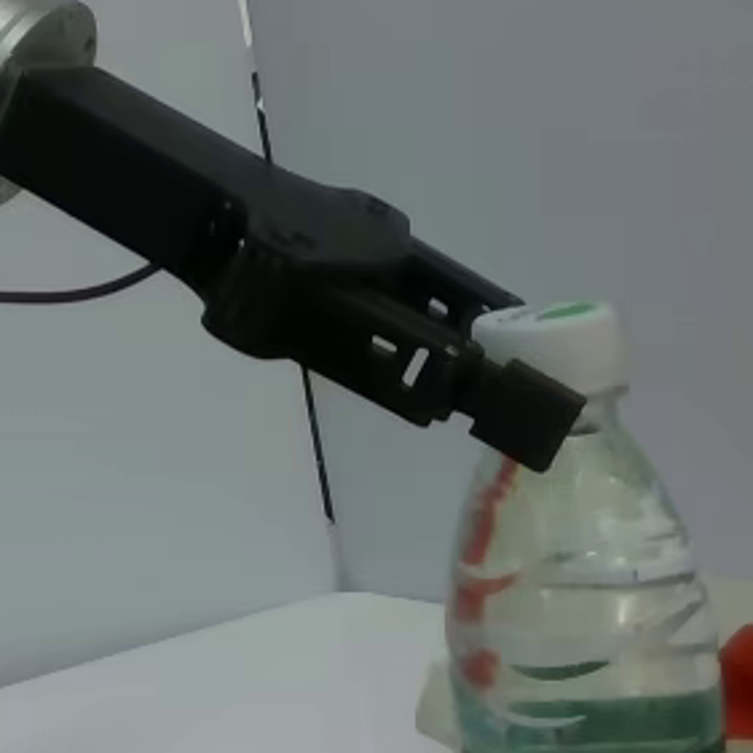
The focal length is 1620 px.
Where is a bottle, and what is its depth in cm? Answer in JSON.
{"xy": [582, 644], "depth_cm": 35.5}
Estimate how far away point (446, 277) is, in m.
0.392
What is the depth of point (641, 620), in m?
0.357
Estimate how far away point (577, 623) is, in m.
0.355
